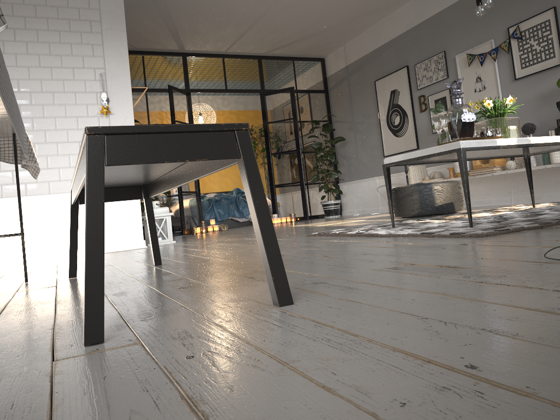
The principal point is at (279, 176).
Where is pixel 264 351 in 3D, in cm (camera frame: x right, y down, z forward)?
(-3, 29, 80)

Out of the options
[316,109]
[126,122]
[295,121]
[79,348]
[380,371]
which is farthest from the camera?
[316,109]

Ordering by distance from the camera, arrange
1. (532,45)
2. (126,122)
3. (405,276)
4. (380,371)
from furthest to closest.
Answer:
1. (532,45)
2. (126,122)
3. (405,276)
4. (380,371)

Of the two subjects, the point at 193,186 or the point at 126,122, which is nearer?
the point at 126,122

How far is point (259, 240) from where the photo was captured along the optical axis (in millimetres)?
1184

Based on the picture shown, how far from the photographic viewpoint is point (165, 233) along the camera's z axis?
509 centimetres

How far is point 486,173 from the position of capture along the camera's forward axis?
5527 millimetres

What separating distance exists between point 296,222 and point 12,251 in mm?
4521

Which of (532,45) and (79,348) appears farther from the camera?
(532,45)

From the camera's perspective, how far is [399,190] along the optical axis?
5061mm

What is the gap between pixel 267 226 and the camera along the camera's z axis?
1177 millimetres

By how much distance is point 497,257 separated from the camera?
156 cm

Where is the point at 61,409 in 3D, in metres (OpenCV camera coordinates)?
(-0.29, 0.30, 0.63)

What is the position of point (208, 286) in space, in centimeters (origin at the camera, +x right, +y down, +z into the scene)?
(-24, 37, 163)

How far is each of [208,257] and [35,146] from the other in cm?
257

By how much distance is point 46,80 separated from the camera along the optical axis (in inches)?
179

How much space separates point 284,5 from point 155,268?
5.05 m

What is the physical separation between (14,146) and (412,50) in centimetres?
586

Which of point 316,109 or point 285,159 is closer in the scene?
point 285,159

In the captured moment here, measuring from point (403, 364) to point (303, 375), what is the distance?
0.14 m

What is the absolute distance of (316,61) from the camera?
912cm

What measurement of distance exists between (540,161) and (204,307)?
5059 mm

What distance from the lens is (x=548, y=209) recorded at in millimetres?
3566
